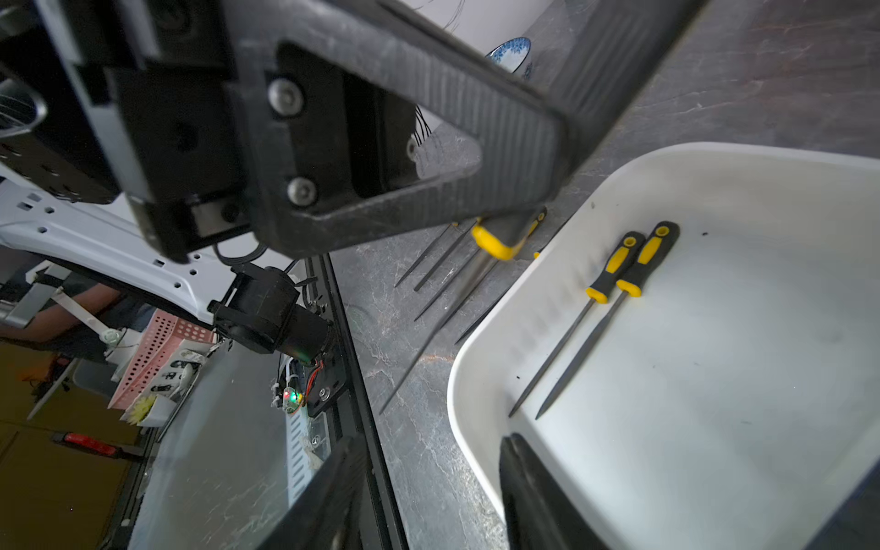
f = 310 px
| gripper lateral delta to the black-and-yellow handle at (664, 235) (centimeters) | right: 17.6 |
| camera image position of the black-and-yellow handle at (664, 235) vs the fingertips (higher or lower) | higher |
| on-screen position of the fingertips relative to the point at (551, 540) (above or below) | above |
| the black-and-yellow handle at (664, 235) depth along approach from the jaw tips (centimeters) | 16.0 |
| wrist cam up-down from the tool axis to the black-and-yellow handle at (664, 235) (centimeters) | up: 0.8 |
